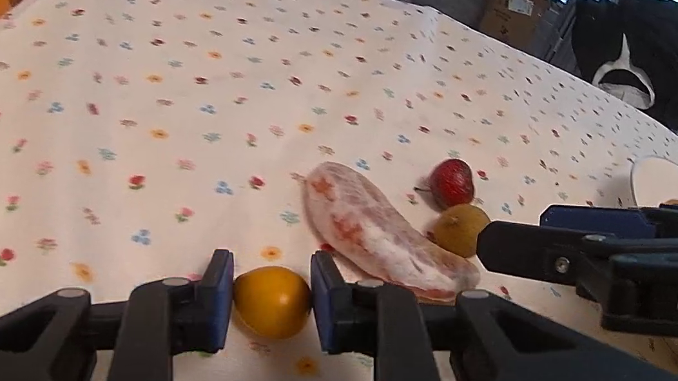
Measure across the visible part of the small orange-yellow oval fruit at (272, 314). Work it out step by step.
Actual span ≈ 2.3 cm
Opposite edges: (272, 265), (272, 341)
Span in pixels = 341 − 265 = 76 px
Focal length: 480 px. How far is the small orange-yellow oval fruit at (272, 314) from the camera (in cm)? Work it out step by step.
Depth = focal length × actual span ÷ span in pixels = 480 × 2.3 ÷ 76 = 14.5 cm
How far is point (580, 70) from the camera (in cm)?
102.1
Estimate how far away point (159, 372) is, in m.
0.07
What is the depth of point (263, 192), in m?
0.21
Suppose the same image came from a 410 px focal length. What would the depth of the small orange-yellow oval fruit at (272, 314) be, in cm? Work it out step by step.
Depth = focal length × actual span ÷ span in pixels = 410 × 2.3 ÷ 76 = 12.4 cm
